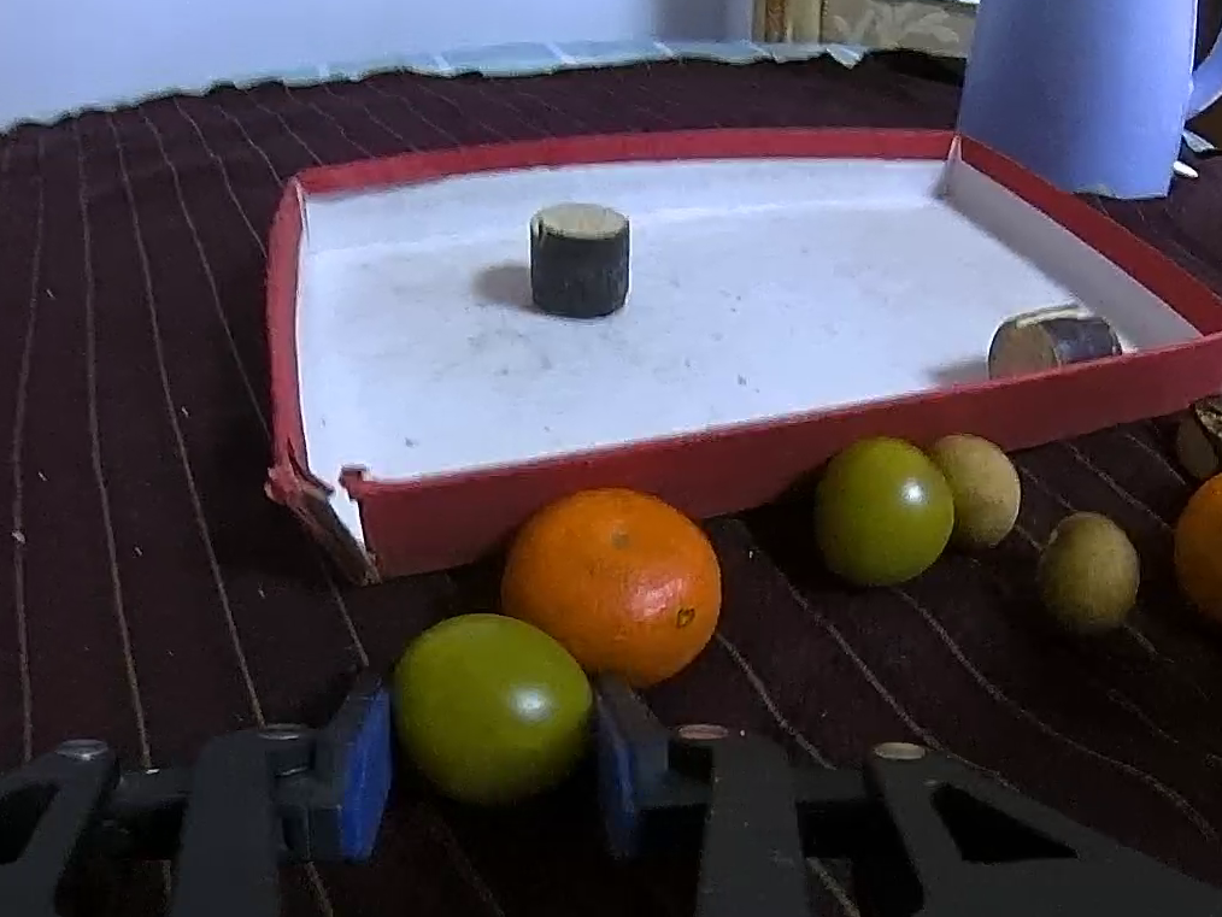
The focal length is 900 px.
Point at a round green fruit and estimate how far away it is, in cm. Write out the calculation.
Pixel: (491, 709)
Opposite edges: (485, 613), (503, 804)
Apparent span = √((503 − 485)² + (804 − 613)²) = 192 px
Actual span ≈ 3.0 cm
Distance from the camera = focal length × actual span ÷ apparent span = 900 × 3.0 ÷ 192 = 14.1 cm
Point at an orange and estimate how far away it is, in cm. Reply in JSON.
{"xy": [611, 585], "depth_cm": 16.5}
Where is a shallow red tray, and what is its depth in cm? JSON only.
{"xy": [741, 462], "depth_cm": 19.8}
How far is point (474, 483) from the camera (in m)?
0.181
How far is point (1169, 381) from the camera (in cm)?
23.0
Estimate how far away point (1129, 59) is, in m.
0.370
